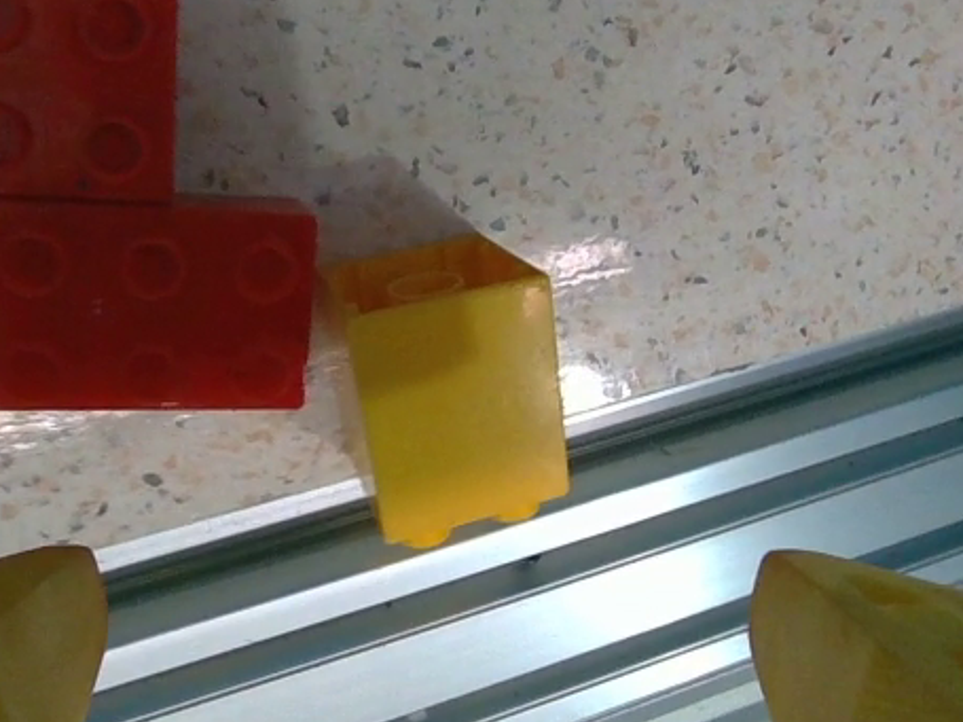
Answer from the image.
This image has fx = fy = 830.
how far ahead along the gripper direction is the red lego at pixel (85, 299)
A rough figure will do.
4 centimetres
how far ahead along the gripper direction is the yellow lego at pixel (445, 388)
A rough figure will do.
4 centimetres
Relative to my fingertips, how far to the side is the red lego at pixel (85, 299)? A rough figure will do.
5 centimetres left
